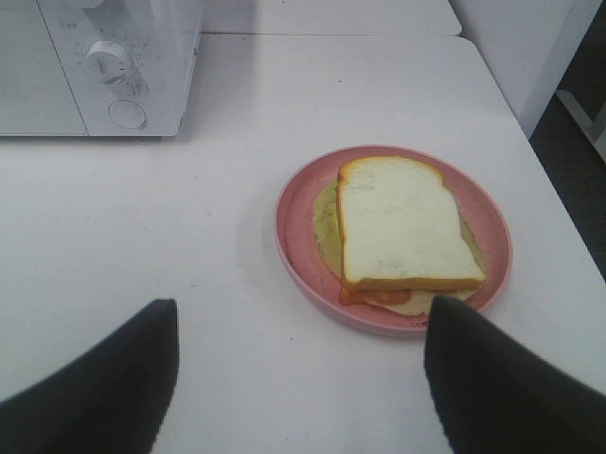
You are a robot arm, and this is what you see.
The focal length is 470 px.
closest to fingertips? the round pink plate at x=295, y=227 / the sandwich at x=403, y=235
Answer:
The sandwich.
